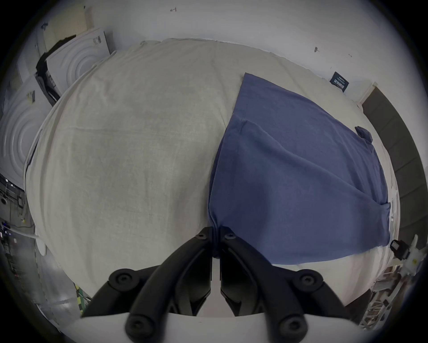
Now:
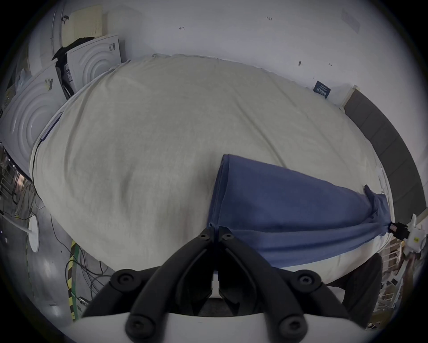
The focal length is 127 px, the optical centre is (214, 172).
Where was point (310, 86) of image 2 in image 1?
[326, 76]
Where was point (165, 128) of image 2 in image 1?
[114, 187]
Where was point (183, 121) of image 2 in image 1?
[135, 172]
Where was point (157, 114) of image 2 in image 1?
[107, 156]
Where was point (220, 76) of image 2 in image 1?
[212, 65]
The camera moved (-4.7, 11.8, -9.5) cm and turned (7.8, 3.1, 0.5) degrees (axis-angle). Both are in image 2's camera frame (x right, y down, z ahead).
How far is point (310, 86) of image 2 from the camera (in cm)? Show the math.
Match in image 1: (326, 76)
Lens distortion: too large to triangulate
Depth by eye: about 73.0 cm
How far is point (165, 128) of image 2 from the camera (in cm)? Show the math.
Match in image 1: (114, 187)
Lens distortion: too large to triangulate
Depth by eye: about 21.5 cm
